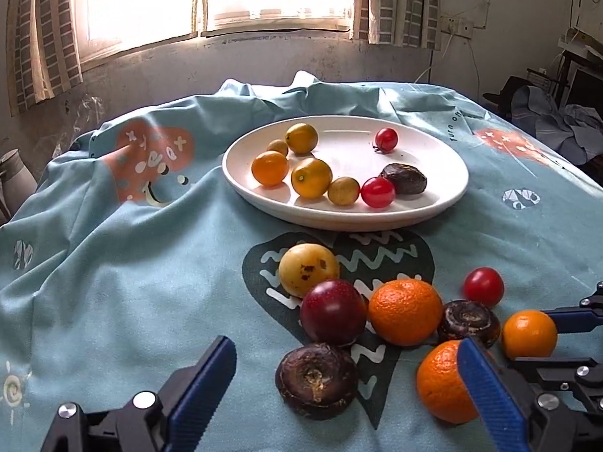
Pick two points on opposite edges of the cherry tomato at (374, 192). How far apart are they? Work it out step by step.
Actual span ≈ 3.1 cm
Endpoints: (361, 192), (395, 192)
Span in the image = 395 - 361 = 34 px
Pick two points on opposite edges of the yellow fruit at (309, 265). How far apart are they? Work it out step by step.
Actual span ≈ 3.9 cm
Endpoints: (280, 281), (332, 253)
Span in the image = sqrt((332 - 280)^2 + (281 - 253)^2) = 59 px
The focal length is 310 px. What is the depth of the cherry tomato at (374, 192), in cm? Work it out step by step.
Depth = focal length * actual span / span in the image = 310 * 3.1 / 34 = 28.3 cm
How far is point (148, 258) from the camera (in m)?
0.214
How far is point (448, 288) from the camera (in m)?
0.215
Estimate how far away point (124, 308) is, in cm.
17.2
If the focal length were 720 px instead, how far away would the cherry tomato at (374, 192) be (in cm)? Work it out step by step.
Depth = focal length * actual span / span in the image = 720 * 3.1 / 34 = 65.6 cm
